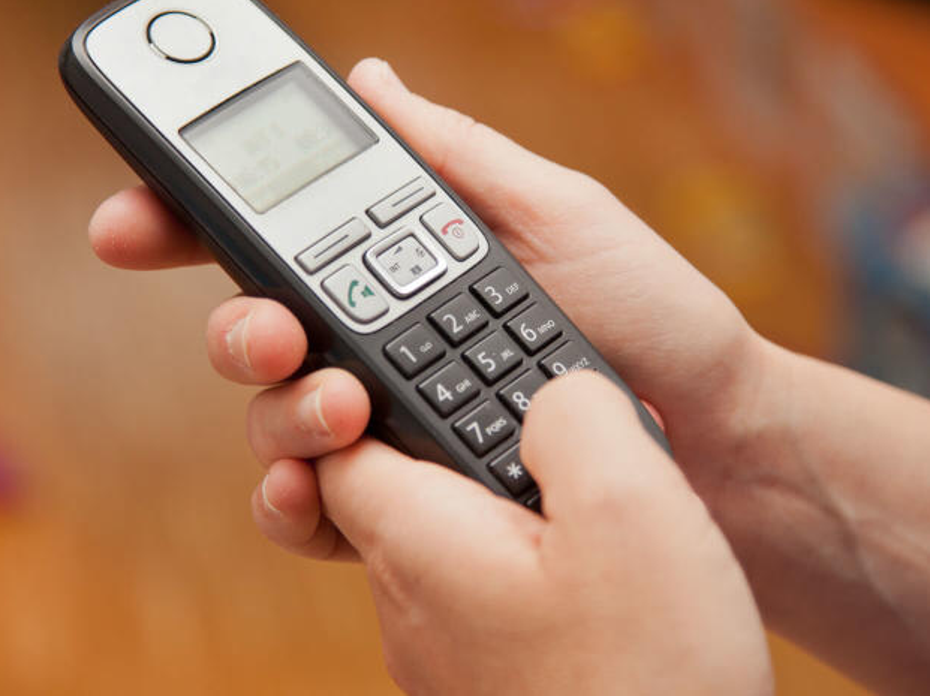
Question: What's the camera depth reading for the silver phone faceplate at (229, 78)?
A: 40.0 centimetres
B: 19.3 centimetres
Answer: A

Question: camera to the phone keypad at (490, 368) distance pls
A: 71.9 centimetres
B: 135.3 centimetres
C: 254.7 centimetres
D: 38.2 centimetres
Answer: D

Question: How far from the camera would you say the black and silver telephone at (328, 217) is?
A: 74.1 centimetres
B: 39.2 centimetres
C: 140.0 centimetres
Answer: B

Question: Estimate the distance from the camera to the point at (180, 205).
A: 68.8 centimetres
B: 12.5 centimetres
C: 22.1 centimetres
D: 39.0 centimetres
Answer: D

